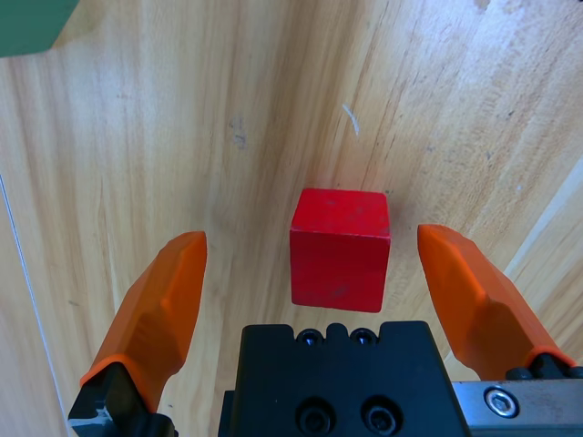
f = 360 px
Which word wrongly describes where the teal-green cube at (31, 23) is relative to the red cube at (341, 229), right or left?

Right

Going from the top of the image toward the bottom, which do you get to later: the red cube at (341, 229) or the teal-green cube at (31, 23)?

The red cube

